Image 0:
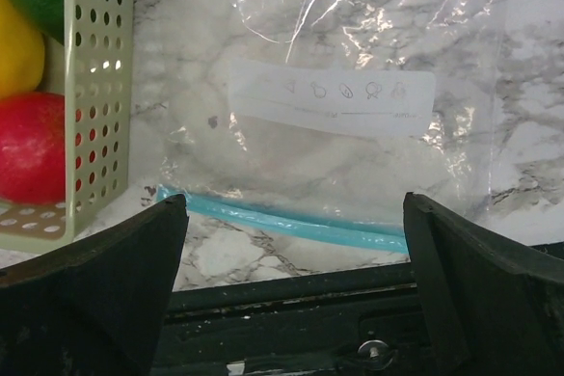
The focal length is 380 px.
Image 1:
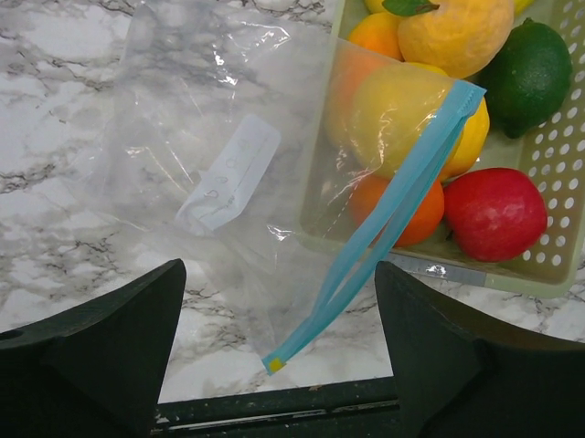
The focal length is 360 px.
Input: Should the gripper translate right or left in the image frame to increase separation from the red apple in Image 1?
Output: Left
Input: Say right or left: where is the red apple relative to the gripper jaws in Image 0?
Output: Left
